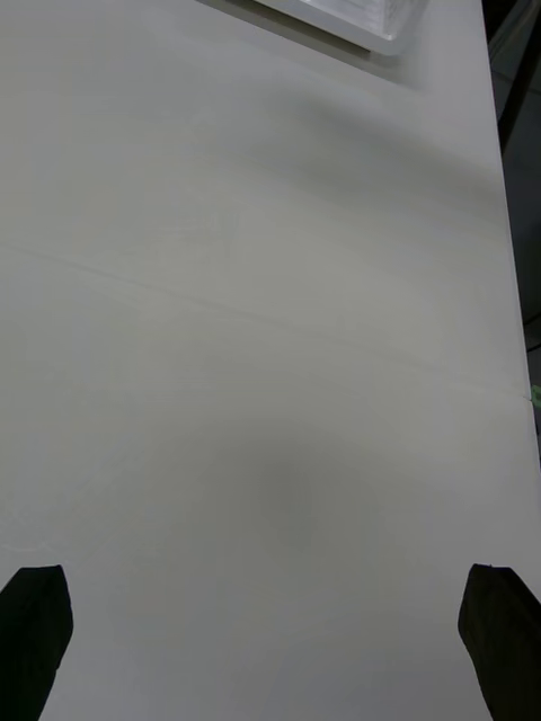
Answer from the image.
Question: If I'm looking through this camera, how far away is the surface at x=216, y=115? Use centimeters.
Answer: Around 49.0 centimeters

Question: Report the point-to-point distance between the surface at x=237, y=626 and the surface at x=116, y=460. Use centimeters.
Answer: Around 14.1 centimeters

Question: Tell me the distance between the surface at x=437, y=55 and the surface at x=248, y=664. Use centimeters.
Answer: Around 83.4 centimeters

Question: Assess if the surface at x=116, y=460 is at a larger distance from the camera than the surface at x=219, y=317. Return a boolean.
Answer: False

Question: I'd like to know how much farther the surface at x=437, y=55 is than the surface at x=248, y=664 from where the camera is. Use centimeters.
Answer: Around 39.5 centimeters

